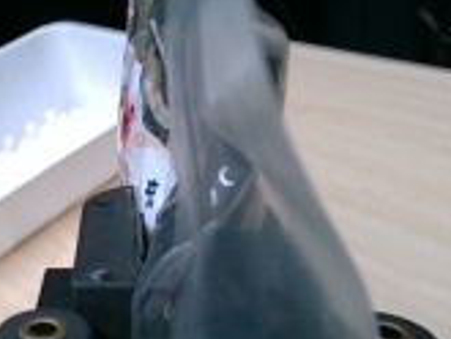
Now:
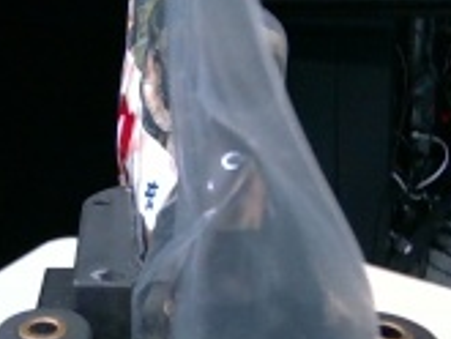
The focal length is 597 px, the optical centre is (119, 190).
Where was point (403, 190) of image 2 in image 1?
[434, 31]
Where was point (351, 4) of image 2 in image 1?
out of view
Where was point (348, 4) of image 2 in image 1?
out of view
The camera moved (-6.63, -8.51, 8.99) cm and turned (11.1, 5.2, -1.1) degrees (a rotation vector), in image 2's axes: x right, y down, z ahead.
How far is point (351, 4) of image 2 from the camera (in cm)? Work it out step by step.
In image 1: out of view, so can't triangulate
Estimated depth ≈ 110.6 cm
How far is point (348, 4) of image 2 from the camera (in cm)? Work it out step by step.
In image 1: out of view, so can't triangulate
Estimated depth ≈ 110.9 cm
